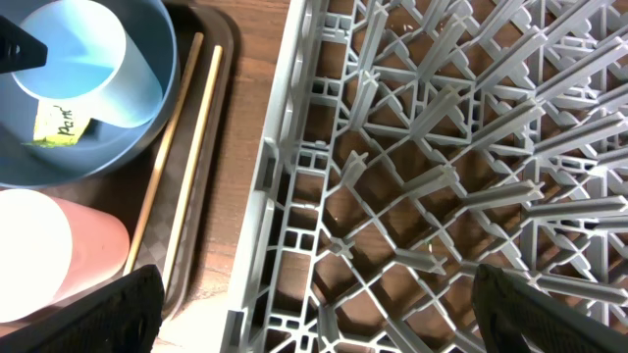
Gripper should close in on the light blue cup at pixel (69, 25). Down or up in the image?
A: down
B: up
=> B
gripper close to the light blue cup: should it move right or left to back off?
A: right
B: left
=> A
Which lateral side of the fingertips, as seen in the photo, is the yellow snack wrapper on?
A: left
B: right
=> A
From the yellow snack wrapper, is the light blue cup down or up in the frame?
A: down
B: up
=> B
